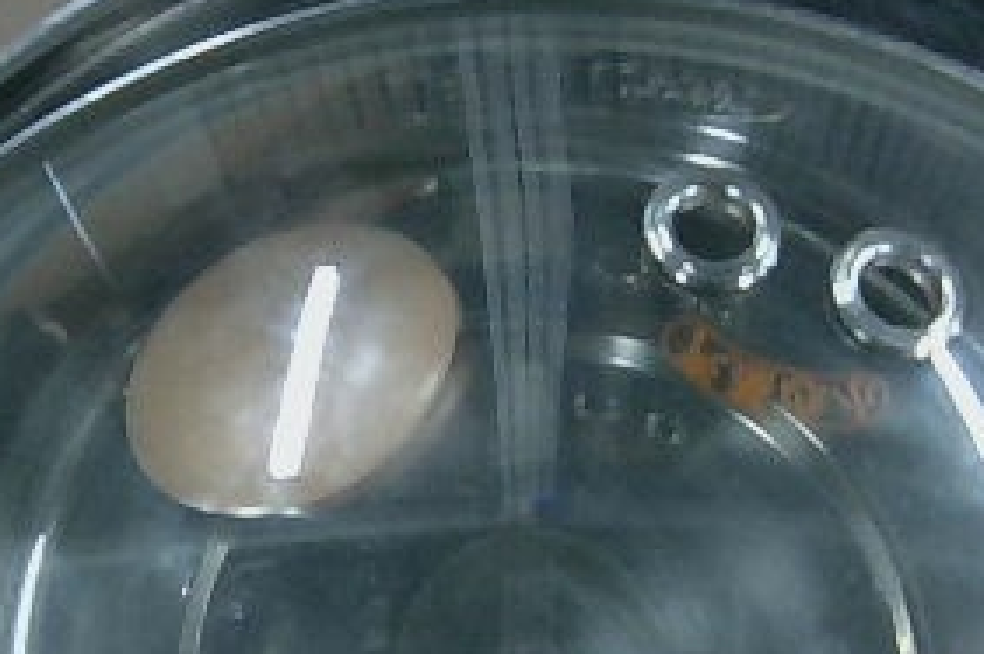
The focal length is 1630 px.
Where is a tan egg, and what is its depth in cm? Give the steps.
Location: (288, 372)
Endpoints: (169, 493), (417, 245)
Size in the image = sqrt((417 - 169)^2 + (493 - 245)^2) = 351 px
Real size ≈ 5.9 cm
Distance from the camera = focal length * real size / size in the image = 1630 * 5.9 / 351 = 27.4 cm
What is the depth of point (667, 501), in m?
0.292
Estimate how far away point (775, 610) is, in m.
0.291
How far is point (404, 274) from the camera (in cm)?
26.4
